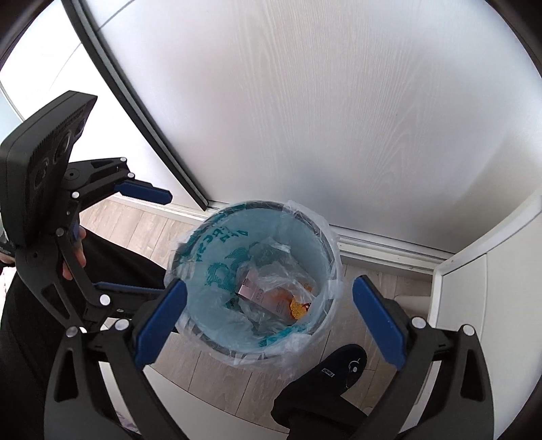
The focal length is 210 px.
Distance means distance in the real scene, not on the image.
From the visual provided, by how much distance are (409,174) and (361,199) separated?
10.8cm

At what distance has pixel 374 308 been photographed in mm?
82

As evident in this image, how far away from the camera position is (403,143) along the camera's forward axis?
211mm

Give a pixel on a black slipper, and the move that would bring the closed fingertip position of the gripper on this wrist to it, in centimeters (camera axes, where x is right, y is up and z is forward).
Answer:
(335, 372), offset (15.8, -32.5, 26.6)

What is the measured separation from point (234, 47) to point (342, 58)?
0.120m

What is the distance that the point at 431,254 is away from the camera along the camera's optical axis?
382 millimetres

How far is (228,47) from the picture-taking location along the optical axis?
17.1 centimetres

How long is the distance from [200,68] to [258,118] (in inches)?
4.43

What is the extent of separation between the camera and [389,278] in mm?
496

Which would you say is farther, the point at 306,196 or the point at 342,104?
the point at 306,196

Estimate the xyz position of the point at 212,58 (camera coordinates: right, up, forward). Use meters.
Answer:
(-0.071, 0.205, 0.188)

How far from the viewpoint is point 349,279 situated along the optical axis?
0.528 metres

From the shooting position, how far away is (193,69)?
207 millimetres

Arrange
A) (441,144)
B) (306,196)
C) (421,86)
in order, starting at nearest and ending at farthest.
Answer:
(421,86), (441,144), (306,196)

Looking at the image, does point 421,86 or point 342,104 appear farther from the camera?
point 342,104

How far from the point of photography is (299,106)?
227 mm

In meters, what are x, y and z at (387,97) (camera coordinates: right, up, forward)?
(0.128, 0.138, 0.169)

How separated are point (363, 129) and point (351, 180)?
4.11 inches
